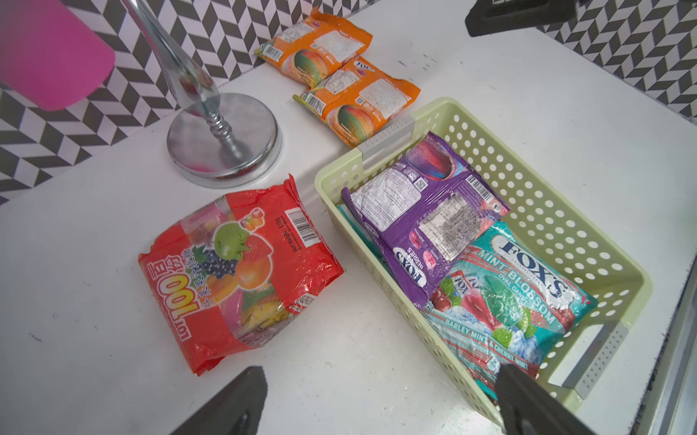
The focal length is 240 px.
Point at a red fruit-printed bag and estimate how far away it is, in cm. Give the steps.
Position in the image: (242, 270)
Opposite edges: (205, 206), (275, 335)
Size in pixels = sqrt((275 - 205)**2 + (335 - 206)**2) = 147 px
True size ~ 14.8 cm
Distance from the camera = focal length * true size / size in pixels = 240 * 14.8 / 147 = 24.2 cm
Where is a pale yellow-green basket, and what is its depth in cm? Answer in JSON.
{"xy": [445, 113], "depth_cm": 32.3}
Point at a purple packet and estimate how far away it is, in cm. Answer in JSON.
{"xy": [425, 222], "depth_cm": 25.6}
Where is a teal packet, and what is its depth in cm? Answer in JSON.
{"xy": [529, 298], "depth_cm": 25.0}
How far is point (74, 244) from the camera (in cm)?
29.8
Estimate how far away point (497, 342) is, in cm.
23.5
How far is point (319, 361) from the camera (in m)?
0.27
